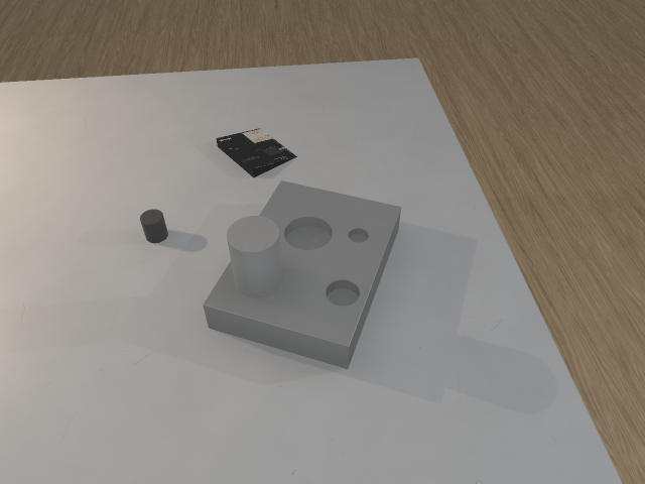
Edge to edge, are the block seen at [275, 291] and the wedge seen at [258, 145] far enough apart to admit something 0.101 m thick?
no
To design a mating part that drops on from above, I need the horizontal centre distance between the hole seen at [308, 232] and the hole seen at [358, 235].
0.052 m
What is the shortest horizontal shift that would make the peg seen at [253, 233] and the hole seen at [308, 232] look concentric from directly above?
0.078 m
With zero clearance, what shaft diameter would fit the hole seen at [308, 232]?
0.050 m
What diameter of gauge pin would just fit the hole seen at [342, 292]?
0.032 m
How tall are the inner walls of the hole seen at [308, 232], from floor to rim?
0.014 m
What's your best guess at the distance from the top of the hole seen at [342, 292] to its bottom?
0.012 m
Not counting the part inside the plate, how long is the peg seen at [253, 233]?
0.061 m
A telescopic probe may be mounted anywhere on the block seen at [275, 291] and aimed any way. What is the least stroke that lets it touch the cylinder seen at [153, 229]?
0.100 m
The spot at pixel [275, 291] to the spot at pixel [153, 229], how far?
0.171 m
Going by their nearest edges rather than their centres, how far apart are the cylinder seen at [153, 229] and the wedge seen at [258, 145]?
0.130 m
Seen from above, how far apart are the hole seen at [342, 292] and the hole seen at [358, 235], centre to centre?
0.078 m
